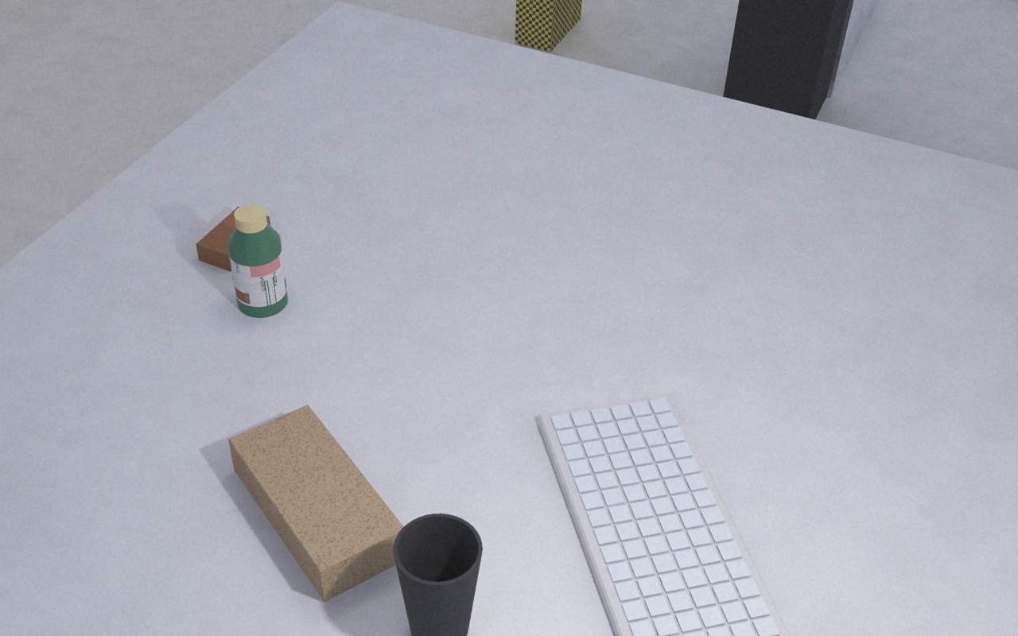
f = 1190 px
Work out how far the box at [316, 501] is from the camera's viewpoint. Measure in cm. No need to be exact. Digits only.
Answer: 98
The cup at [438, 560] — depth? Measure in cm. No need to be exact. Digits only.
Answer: 92
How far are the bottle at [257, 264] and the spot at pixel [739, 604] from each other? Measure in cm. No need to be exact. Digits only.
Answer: 56
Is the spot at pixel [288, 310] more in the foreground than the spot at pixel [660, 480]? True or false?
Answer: False.
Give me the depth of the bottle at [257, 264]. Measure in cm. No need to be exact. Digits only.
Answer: 116
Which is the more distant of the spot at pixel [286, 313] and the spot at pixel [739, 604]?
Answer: spot at pixel [286, 313]
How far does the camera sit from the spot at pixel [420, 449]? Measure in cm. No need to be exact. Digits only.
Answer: 108
